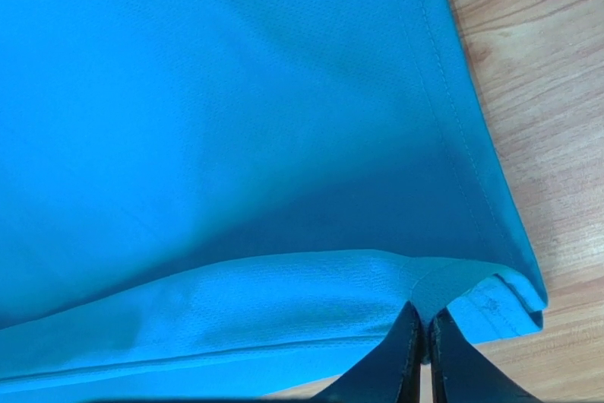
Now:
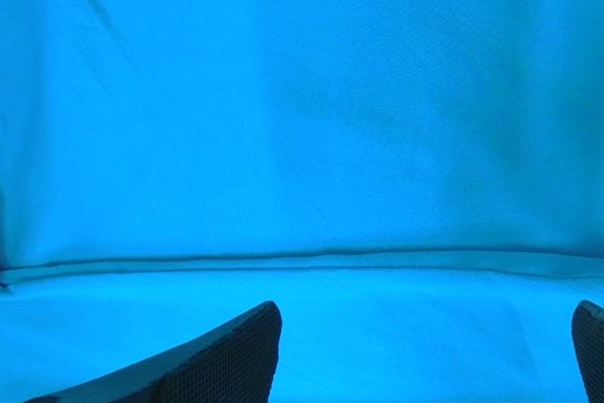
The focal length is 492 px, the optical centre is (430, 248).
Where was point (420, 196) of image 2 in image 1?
[310, 261]
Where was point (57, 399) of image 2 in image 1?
on the gripper
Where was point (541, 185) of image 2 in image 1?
[416, 213]
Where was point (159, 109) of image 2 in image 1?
[43, 261]
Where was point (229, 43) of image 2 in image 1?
[74, 182]
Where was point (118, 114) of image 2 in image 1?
[11, 278]
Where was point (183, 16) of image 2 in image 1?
[21, 172]
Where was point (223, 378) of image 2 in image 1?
on the gripper
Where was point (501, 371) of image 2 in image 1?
hidden
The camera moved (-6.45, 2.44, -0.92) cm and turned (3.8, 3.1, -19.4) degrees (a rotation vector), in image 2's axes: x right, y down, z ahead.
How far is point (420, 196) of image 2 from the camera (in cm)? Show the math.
Same point in image 1: (310, 261)
Lens distortion: small
Without the rotation = (310, 261) rotated by (-3.8, -3.1, 19.4) degrees = (279, 248)
Shift in x = 279 - 420 = -141 px
Pixels from centre = 279 - 430 = -151 px
Depth = (focal length · move right - pixels from centre · move ahead) / shift = (492 · (-6.45) - (-151) · (-0.92)) / (-141) = (-3173.4 - 138.92) / (-141) = -3312.32 / (-141) = 23.5 cm
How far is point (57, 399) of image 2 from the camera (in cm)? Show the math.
Same point in image 1: it moves with the camera, so can't triangulate
Depth by eye ≈ 7.8 cm
